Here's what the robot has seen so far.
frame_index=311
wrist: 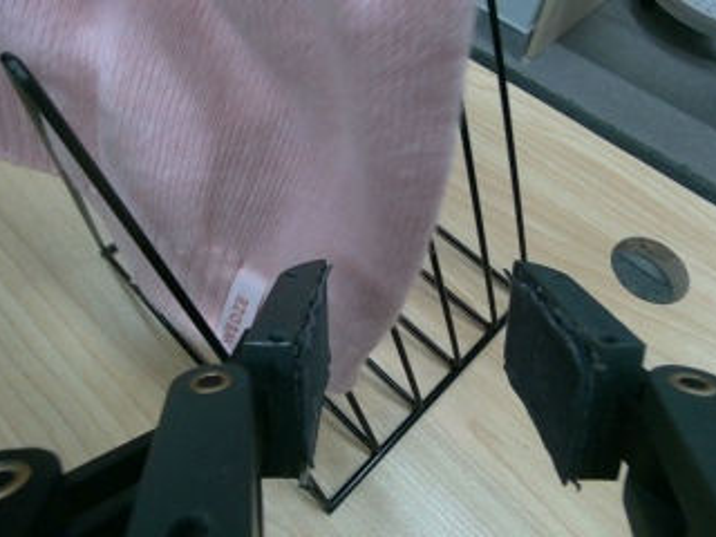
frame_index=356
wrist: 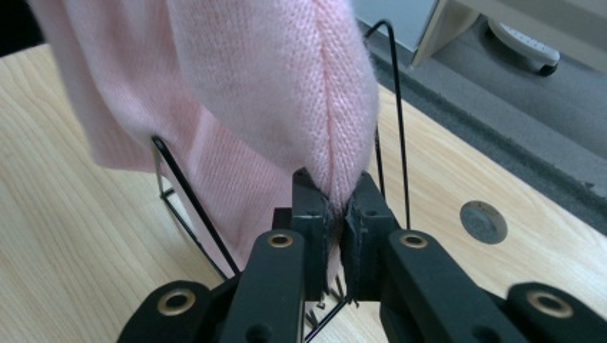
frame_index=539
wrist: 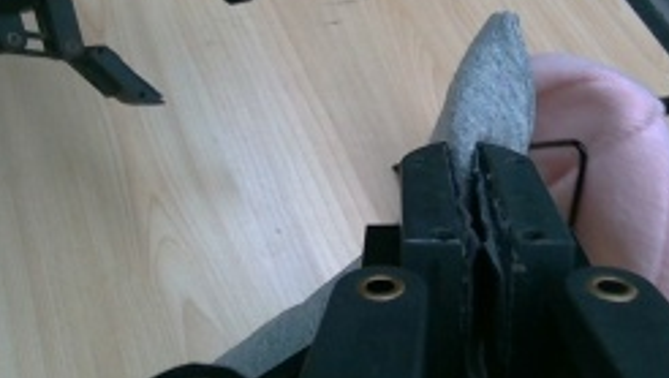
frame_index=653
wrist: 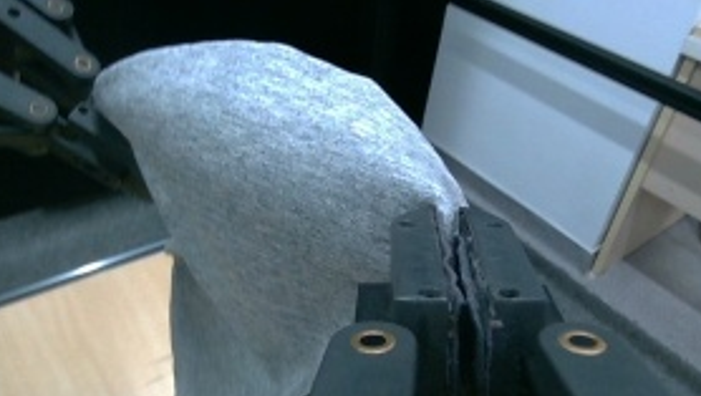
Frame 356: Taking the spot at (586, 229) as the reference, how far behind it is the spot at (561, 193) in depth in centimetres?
74.9

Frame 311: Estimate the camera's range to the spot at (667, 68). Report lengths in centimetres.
135.4

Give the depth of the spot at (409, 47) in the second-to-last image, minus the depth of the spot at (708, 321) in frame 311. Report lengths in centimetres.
20.0

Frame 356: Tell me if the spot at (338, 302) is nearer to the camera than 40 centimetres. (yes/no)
Yes

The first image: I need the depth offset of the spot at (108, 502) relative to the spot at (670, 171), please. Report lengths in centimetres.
-108.3

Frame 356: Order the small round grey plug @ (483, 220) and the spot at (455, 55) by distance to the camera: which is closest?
small round grey plug @ (483, 220)

